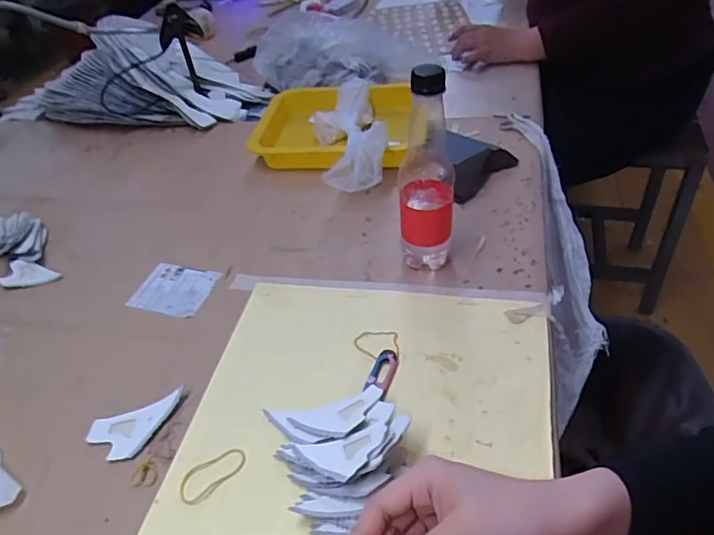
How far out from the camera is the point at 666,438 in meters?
0.877

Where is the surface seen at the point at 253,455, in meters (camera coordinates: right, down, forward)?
(-0.088, 0.160, 0.466)

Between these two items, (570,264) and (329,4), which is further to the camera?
(329,4)

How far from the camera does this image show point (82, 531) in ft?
1.425

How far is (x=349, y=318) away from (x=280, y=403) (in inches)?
4.49

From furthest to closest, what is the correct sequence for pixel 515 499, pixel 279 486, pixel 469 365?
pixel 469 365 > pixel 279 486 > pixel 515 499

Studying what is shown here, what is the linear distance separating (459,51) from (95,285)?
829 millimetres

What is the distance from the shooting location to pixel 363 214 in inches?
27.17

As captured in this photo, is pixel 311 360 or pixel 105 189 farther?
pixel 105 189

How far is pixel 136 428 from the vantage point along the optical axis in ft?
1.623

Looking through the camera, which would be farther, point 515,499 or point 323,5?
point 323,5

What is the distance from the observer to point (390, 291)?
58.9 cm

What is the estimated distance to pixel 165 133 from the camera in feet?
2.966

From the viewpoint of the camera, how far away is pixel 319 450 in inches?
17.38

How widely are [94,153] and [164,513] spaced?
0.629 metres

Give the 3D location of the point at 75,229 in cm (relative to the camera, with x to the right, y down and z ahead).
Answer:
(-36.6, -4.9, 71.5)

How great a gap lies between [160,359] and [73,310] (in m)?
0.149

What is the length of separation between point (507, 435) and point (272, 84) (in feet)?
2.566

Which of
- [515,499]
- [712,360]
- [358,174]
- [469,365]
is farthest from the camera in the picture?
[712,360]

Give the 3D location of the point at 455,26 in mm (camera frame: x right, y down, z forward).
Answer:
(228, -560, 1278)

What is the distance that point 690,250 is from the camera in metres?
1.566

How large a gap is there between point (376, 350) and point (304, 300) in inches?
4.37

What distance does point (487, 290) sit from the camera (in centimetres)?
57.6
